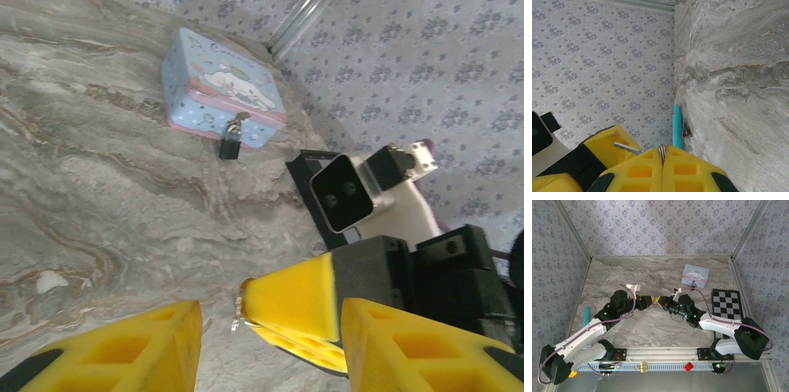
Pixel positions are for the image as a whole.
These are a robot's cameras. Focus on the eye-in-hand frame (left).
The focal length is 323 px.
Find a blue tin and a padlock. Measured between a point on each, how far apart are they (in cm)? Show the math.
Blue tin: pixel (221, 86), depth ≈ 43.5 cm
Padlock: pixel (230, 147), depth ≈ 47.1 cm
Gap in the image plane ≈ 7.9 cm
Depth gap = 47.1 − 43.5 = 3.6 cm
Total distance = √(gap in the image plane² + depth gap²) = √(7.9² + 3.6²) = 8.7 cm
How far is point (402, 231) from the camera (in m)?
0.189
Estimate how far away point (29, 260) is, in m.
0.259
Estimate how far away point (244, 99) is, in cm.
45.5
